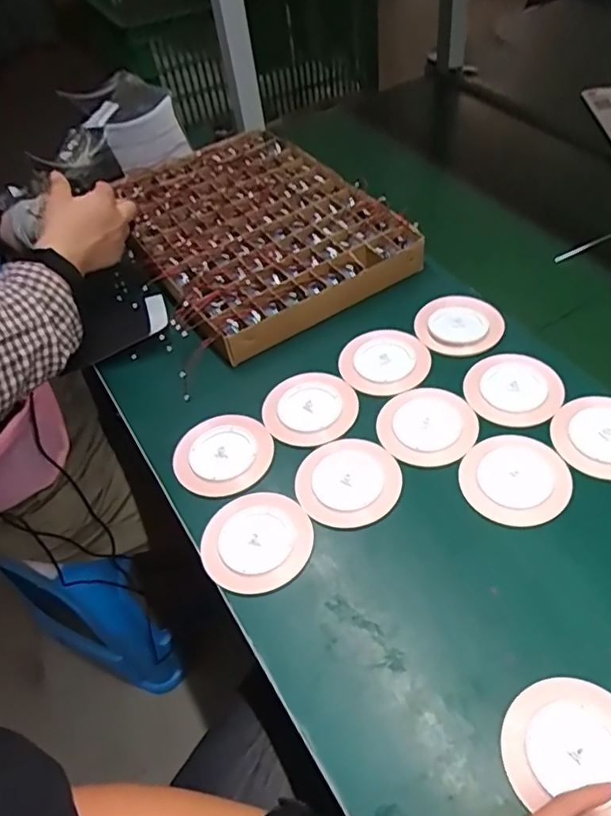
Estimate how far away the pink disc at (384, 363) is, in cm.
62.9
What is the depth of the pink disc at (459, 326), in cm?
65.2
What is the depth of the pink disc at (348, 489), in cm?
54.1
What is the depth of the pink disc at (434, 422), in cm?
57.2
